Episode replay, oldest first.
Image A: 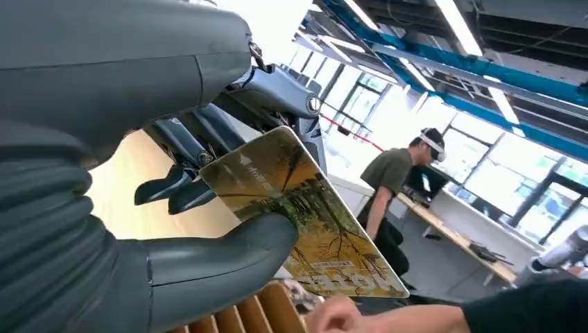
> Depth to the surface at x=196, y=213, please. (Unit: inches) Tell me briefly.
Looks like 26.8 inches.
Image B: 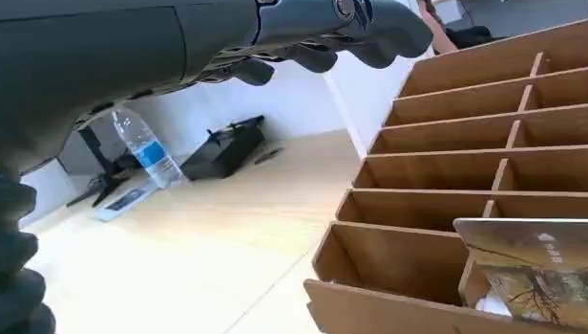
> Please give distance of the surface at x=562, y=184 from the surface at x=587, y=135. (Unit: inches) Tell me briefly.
About 1.1 inches, straight-line.
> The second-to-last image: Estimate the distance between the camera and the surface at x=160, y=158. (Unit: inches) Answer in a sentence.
I'd say 33.4 inches.
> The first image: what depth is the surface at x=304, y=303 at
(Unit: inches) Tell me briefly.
22.6 inches from the camera.
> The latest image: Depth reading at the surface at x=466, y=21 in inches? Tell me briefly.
Looks like 94.9 inches.
